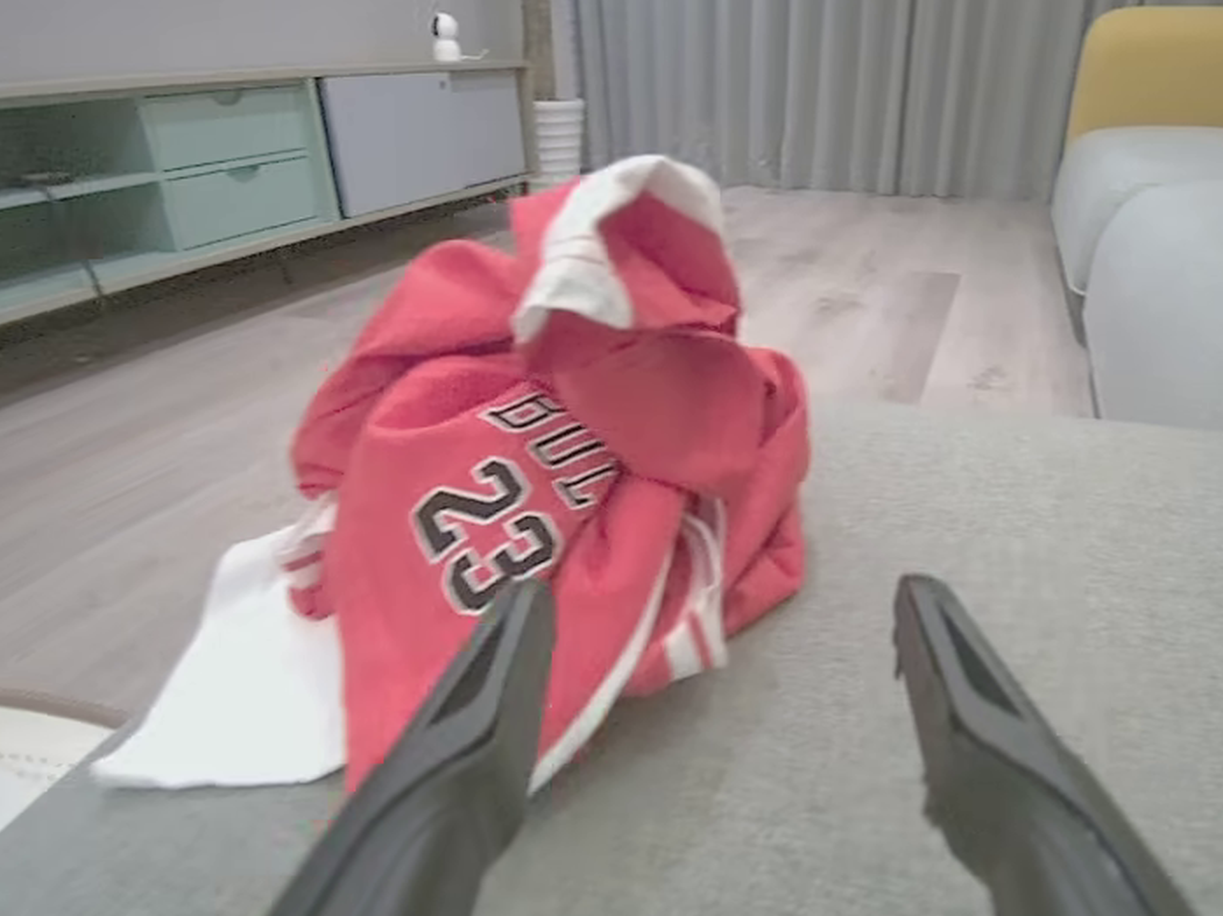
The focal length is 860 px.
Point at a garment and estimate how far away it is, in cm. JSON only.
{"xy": [552, 433], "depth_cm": 22.7}
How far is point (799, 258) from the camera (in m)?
2.478
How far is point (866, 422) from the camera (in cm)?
43.4
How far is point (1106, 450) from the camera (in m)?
0.400
